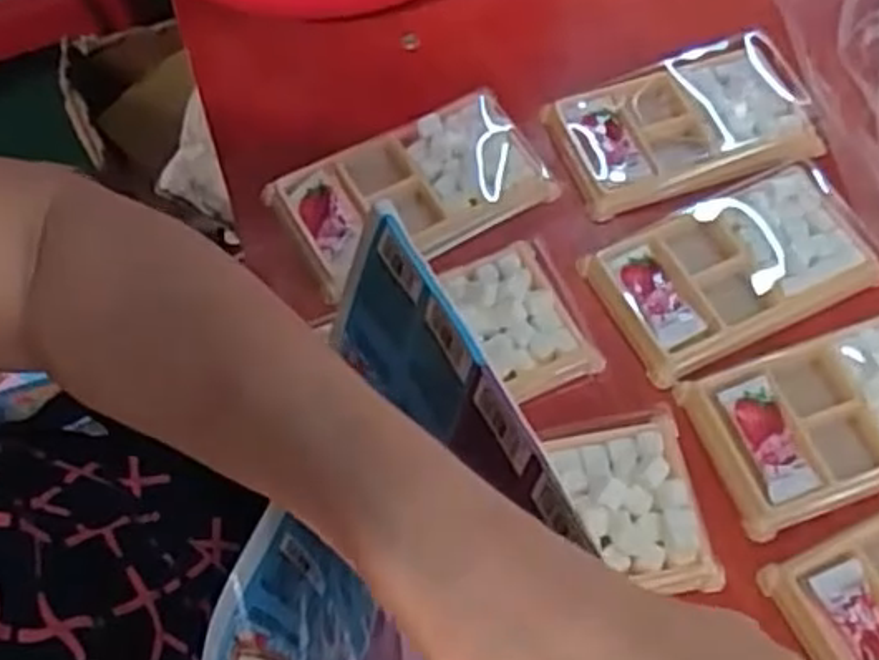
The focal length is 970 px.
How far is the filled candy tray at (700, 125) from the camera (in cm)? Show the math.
Opposite edges: (565, 162), (804, 87)
Physical size ≈ 13.5 cm
Size in pixels = √((804 − 565)² + (162 − 87)²) = 250 px
Distance = focal length × physical size / size in pixels = 970 × 13.5 / 250 = 52.4 cm
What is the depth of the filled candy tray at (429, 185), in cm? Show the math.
Opposite edges: (298, 243), (525, 138)
Physical size ≈ 13.0 cm
Size in pixels = √((525 − 298)² + (243 − 138)²) = 250 px
Distance = focal length × physical size / size in pixels = 970 × 13.0 / 250 = 50.4 cm
